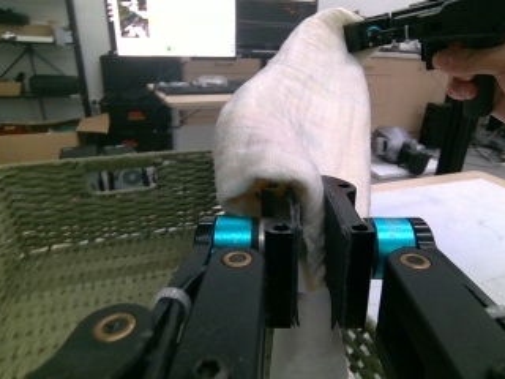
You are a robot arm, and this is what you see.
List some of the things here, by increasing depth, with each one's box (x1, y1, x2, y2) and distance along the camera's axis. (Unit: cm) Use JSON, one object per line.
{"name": "monitor", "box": [106, 0, 237, 58], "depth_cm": 171.8}
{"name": "black case", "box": [28, 74, 80, 96], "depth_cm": 256.9}
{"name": "black case", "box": [99, 54, 183, 95], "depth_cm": 280.3}

